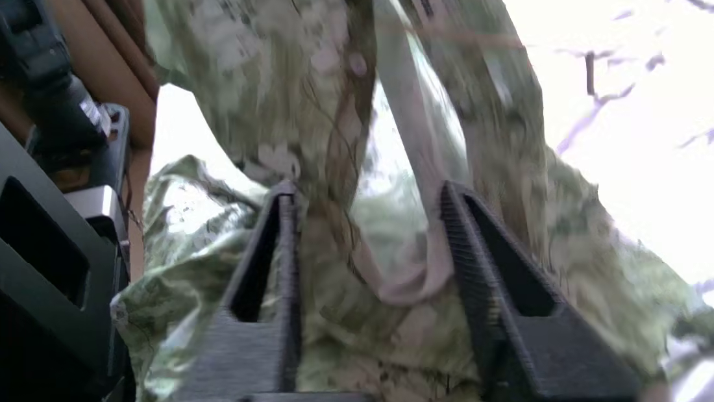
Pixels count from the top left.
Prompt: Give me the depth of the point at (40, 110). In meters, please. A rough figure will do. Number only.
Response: 0.59

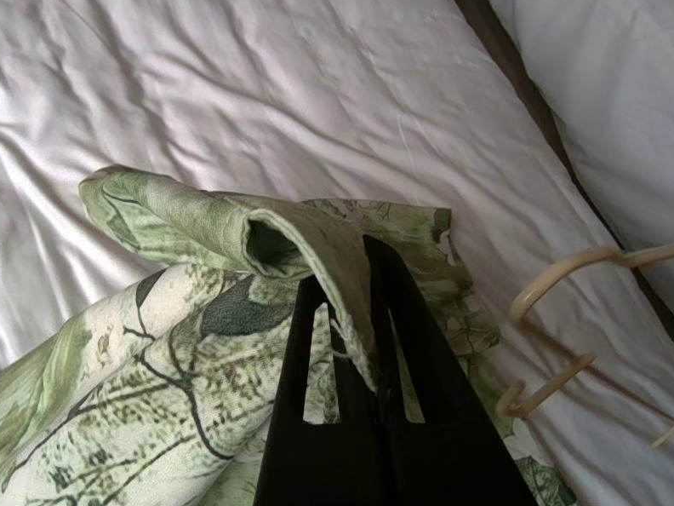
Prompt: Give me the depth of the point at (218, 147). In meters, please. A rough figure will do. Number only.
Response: 0.49

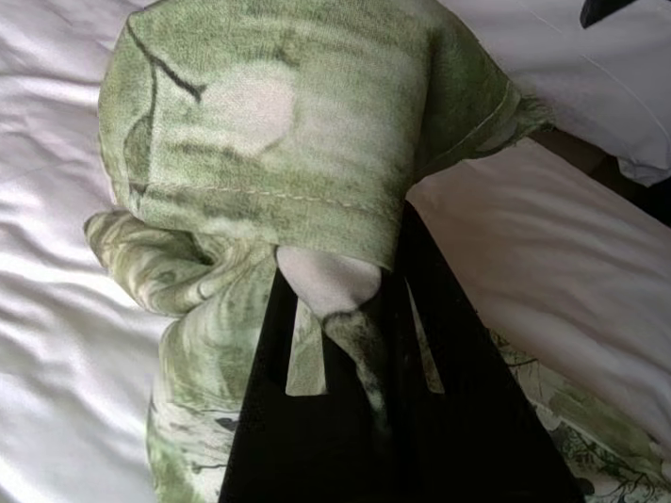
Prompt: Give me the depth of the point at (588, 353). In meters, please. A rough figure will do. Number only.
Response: 0.49

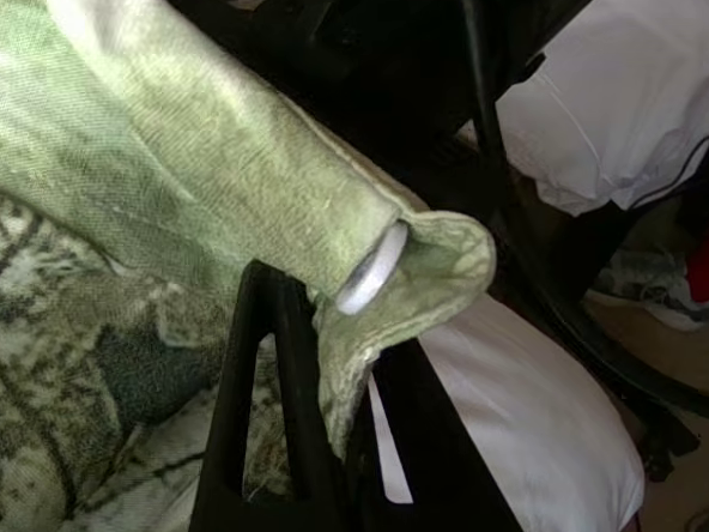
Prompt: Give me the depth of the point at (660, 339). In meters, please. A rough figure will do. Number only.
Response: 1.42

